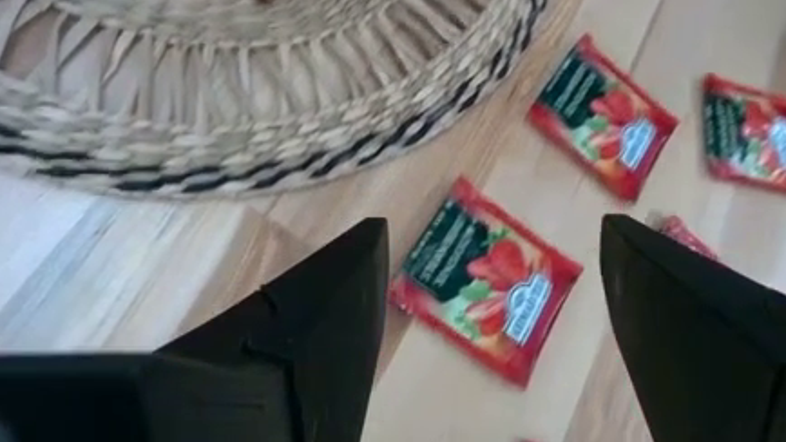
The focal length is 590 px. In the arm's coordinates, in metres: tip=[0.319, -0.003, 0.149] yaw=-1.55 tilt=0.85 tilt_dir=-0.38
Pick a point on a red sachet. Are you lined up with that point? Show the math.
Red sachet: pixel (484, 281)
Spot straight below the gripper: (322, 327)
Error right in the picture ≈ 0.068 m
Error up in the picture ≈ 0.023 m
Picture right, in the arm's axes = (cos(yaw), sin(yaw)) = (cos(-1.55), sin(-1.55)) = (0.021, -1.000)
Picture up, in the arm's axes = (-sin(yaw), cos(yaw)) = (1.000, 0.021)
Move = error right × picture right + error up × picture up = 0.068 × (0.021, -1.000) + 0.023 × (1.000, 0.021) = (0.024, -0.068) m
Target = tip + move = (0.319, -0.003) + (0.024, -0.068) = (0.343, -0.071) m
Distance to move = √(0.024² + (-0.068)²) = 0.072 m
Lined up (within 0.02 m)? 0.072 ≥ 0.02, so no
